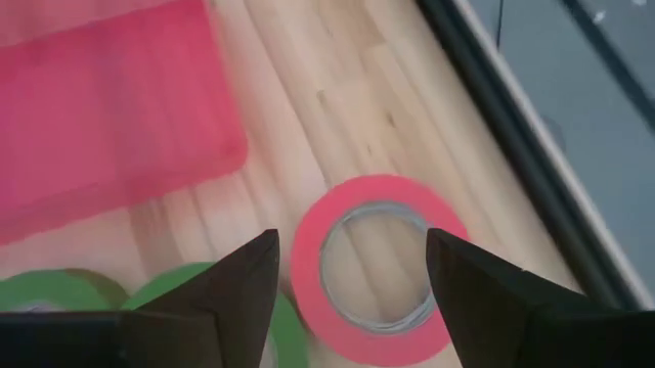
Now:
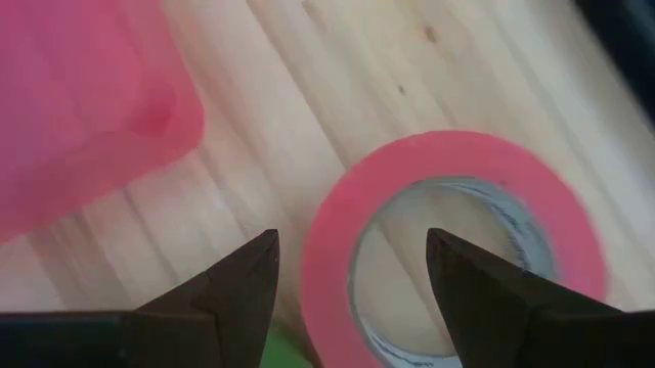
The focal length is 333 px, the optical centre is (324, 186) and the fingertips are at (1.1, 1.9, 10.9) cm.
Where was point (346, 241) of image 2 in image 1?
[320, 233]
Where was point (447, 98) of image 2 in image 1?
[396, 157]
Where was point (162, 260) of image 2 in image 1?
[208, 239]
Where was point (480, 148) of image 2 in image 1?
[408, 187]
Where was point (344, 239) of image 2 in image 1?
[319, 232]
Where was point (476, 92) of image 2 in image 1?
[414, 157]
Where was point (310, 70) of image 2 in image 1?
[316, 131]
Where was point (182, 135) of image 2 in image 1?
[233, 160]
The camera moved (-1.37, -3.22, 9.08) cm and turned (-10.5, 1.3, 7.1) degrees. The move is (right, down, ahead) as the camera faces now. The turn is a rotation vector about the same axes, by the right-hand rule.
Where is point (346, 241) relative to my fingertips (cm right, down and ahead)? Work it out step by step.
In image 1: (320, 233)
Lens distortion: small
Corrected for the turn = (320, 233) rotated by (10.5, -1.3, -7.1) degrees = (315, 172)
Disparity in y = 172 - 241 = -69 px
Pixels from centre = 172 - 186 = -14 px
Depth = (focal length · move down - pixels from centre · move ahead) / disparity = (333 · (-3.22) - (-14) · 9.08) / (-69) = (-1072.26 - (-127.12)) / (-69) = -945.14 / (-69) = 13.7 cm
Right of the camera = (x - centre x) · depth / focal length = (346 - 324) · 13.7 / 333 = 0.9 cm
Down from the camera = (y - centre y) · depth / focal length = (241 - 186) · 13.7 / 333 = 2.3 cm
Offset = (right, down, depth) - fingertips = (0.9, 2.3, 13.7) - (1.1, 1.9, 10.9) = (-0.2, 0.4, 2.8) cm
Would the fingertips close on that exact spot? no
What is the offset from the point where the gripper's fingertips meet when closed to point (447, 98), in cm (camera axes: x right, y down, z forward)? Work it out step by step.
In image 1: (396, 157)
Lens distortion: small
Corrected for the turn = (396, 157) rotated by (10.5, -1.3, -7.1) degrees = (382, 86)
Disparity in x = 382 - 447 = -65 px
Pixels from centre = 382 - 324 = 58 px
Depth = (focal length · move right - pixels from centre · move ahead) / disparity = (333 · (-1.37) - 58 · 9.08) / (-65) = (-456.21 - 526.64) / (-65) = -982.85 / (-65) = 15.1 cm
Right of the camera = (x - centre x) · depth / focal length = (447 - 324) · 15.1 / 333 = 5.6 cm
Down from the camera = (y - centre y) · depth / focal length = (98 - 186) · 15.1 / 333 = -4.0 cm
Offset = (right, down, depth) - fingertips = (5.6, -4.0, 15.1) - (1.1, 1.9, 10.9) = (4.5, -5.9, 4.2) cm
Would the fingertips close on that exact spot? no
